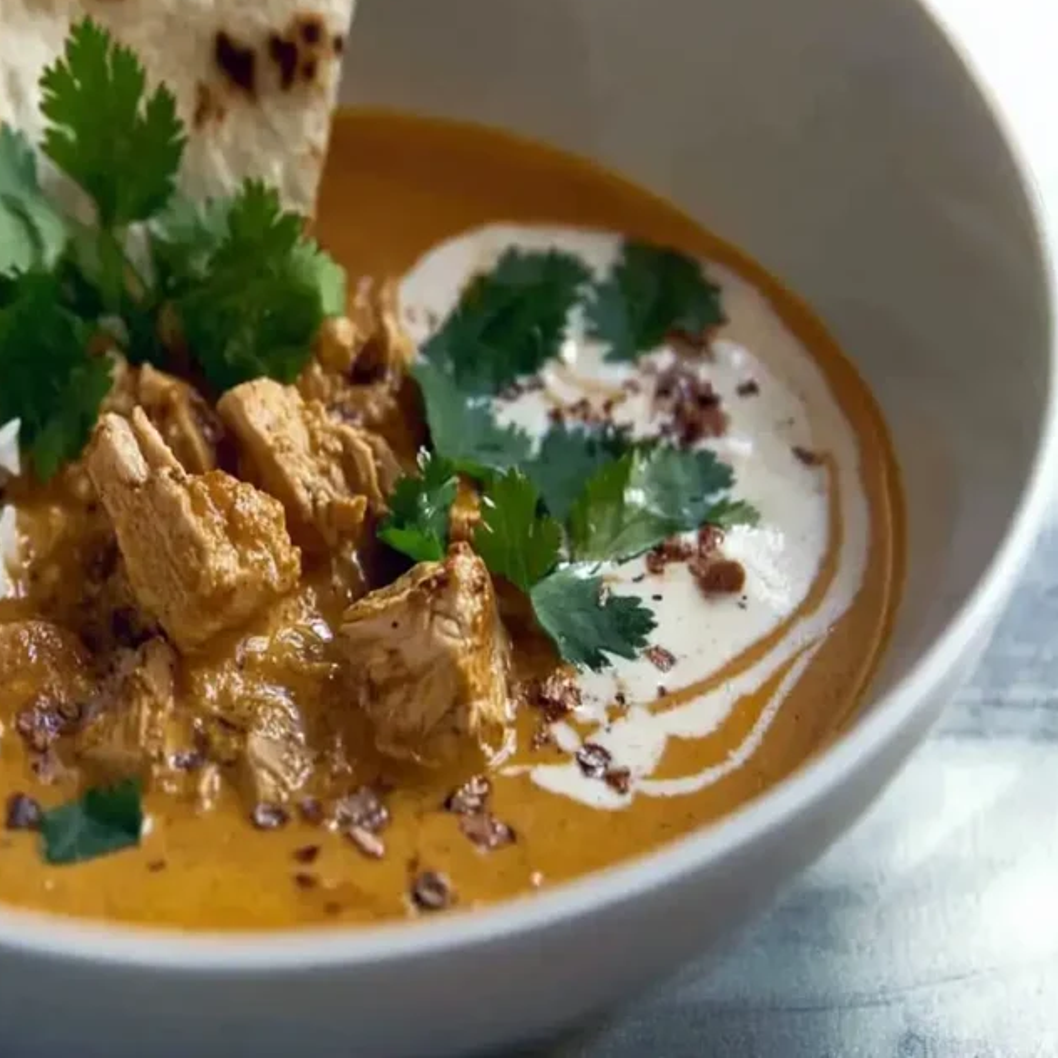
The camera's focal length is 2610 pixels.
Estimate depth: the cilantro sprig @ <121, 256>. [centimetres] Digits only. 31.4
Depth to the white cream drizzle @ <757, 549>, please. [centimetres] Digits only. 30.3
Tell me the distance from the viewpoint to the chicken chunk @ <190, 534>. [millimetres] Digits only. 273
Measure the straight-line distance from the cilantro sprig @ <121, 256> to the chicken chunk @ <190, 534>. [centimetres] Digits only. 5.3
